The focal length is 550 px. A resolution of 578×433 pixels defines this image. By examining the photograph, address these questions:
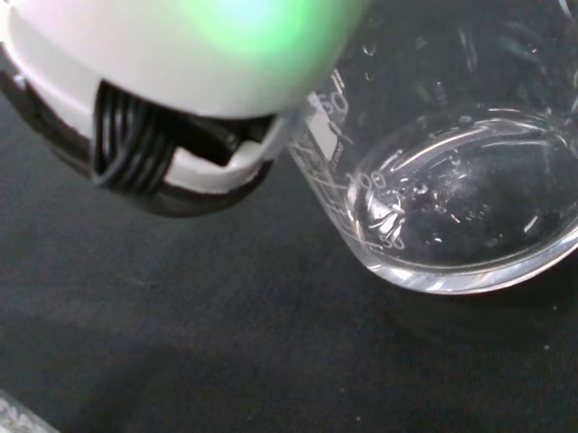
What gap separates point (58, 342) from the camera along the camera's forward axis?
18.1 centimetres

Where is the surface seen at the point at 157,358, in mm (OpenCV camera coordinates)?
(-38, 41, 159)

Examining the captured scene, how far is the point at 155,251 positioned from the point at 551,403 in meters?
0.137

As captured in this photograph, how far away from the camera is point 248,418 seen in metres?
0.132

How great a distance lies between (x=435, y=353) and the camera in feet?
0.414

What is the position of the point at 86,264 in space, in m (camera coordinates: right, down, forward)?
(-0.078, 0.018, 0.210)

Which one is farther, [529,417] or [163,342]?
[163,342]

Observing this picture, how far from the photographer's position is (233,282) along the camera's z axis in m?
0.170

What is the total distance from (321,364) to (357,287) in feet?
0.081

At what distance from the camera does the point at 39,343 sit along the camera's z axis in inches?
7.27

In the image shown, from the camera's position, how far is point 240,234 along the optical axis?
0.187 meters

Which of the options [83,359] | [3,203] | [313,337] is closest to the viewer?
[313,337]

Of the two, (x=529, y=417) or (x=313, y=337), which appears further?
(x=313, y=337)

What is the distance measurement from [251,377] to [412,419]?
0.141 feet

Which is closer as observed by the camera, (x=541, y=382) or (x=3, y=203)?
(x=541, y=382)

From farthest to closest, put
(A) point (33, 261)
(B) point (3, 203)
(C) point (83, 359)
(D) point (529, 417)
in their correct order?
(B) point (3, 203), (A) point (33, 261), (C) point (83, 359), (D) point (529, 417)

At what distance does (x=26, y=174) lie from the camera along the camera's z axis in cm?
29.8

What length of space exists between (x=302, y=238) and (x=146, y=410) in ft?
0.218

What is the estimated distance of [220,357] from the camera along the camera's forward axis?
150mm

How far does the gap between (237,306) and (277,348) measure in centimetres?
2.3

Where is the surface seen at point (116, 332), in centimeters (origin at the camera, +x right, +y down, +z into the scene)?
(-5.5, 3.6, 17.4)

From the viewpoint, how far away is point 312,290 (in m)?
0.155

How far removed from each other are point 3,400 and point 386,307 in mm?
88
